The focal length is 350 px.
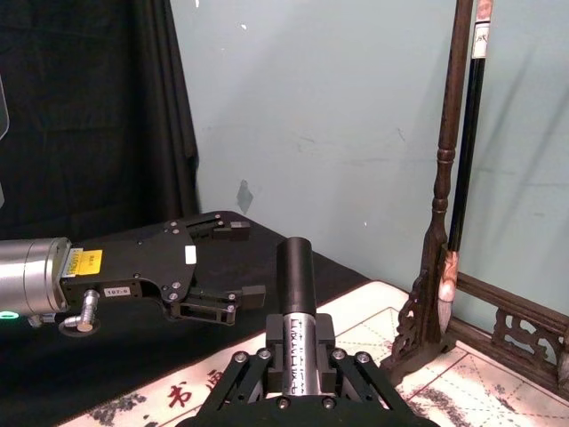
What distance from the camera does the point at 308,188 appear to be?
0.584m

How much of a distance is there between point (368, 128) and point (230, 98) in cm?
36.3

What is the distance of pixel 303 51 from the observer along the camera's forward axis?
1.719 feet

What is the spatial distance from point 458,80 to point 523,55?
0.371 ft

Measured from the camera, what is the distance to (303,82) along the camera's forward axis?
538mm

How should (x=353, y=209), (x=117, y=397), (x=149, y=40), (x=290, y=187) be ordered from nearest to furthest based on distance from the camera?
(x=117, y=397), (x=353, y=209), (x=290, y=187), (x=149, y=40)

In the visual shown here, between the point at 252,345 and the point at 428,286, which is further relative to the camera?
the point at 252,345

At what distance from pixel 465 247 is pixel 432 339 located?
0.118 meters

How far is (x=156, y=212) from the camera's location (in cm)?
91.9

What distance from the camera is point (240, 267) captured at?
548mm

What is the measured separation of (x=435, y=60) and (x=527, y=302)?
260 mm

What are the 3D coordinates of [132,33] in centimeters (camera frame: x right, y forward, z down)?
(-34.6, 80.1, -41.6)

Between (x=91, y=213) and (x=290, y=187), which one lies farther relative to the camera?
(x=91, y=213)

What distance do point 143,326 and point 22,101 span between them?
0.584m

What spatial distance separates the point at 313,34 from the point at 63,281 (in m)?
0.445

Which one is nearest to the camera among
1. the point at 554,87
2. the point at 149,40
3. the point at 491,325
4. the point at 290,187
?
the point at 554,87

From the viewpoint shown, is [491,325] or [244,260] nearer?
[491,325]

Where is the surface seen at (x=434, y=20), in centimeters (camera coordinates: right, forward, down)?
(15.9, 36.4, -20.3)

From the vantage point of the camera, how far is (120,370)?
1.136 ft

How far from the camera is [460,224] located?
10.29 inches

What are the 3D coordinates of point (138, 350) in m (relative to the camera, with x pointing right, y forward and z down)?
(-0.155, 0.374, 0.147)

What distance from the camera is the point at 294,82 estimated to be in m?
0.555

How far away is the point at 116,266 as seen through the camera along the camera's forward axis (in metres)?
0.268
